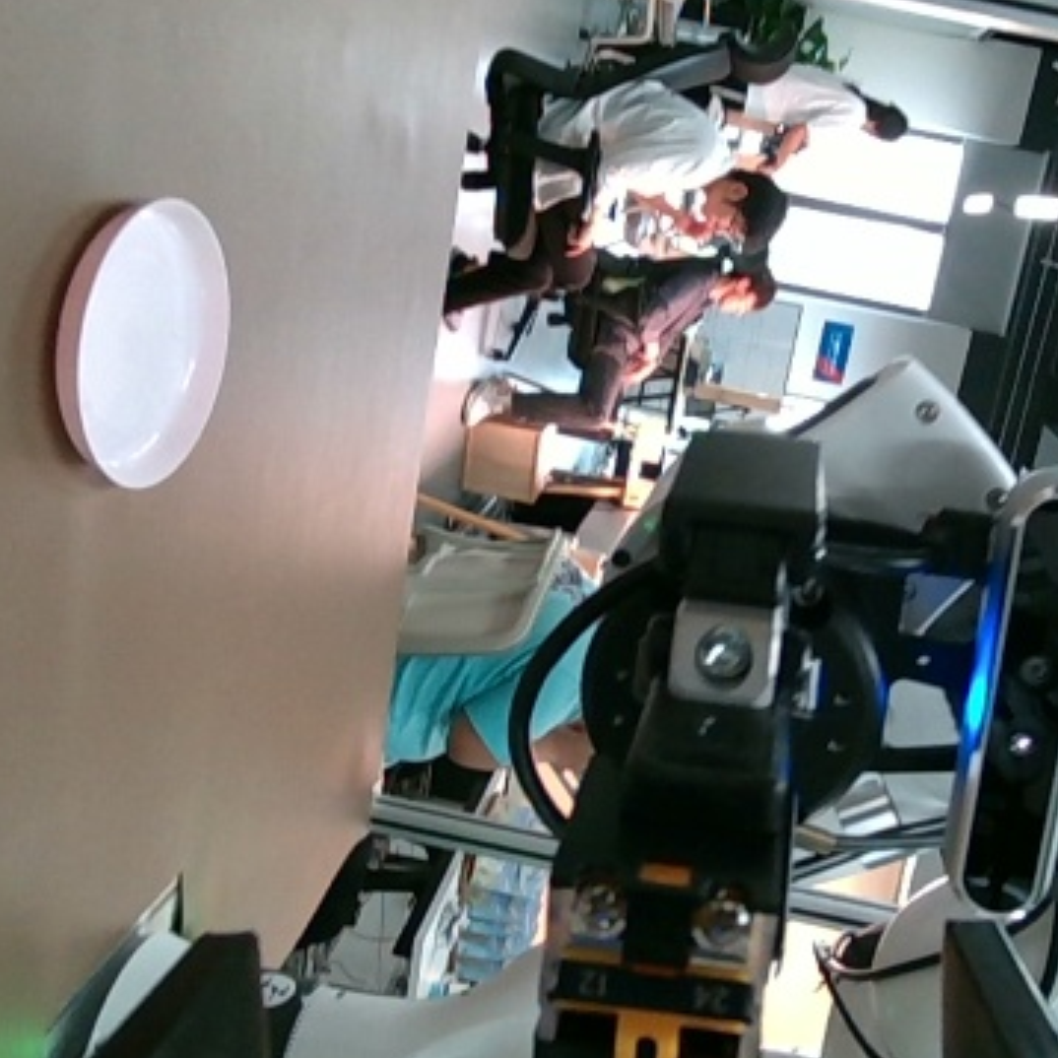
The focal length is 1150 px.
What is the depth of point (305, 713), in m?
1.23
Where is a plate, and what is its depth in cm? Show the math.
Pixel: (146, 308)
Edges: (143, 205), (143, 486)
Size in pixels = 486 - 205 = 281 px
True size ≈ 18.0 cm
Depth = focal length × true size / size in pixels = 1150 × 18.0 / 281 = 73.7 cm
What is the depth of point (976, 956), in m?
0.14
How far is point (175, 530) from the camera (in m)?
0.84
